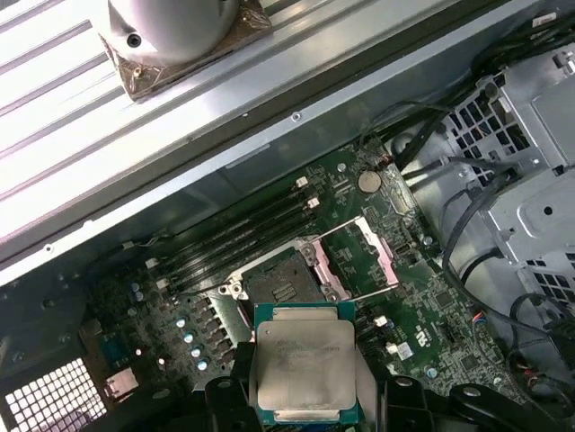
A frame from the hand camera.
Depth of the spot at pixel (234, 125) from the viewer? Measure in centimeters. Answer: Maybe 17 centimeters.
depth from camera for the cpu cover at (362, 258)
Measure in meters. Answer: About 0.32 meters.
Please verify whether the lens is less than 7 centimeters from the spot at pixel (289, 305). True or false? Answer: False.
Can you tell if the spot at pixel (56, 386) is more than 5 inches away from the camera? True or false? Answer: True.
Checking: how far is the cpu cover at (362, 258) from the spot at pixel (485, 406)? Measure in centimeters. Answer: Estimated: 22 centimeters.
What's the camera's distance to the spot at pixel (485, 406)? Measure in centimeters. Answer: Estimated at 10 centimeters.
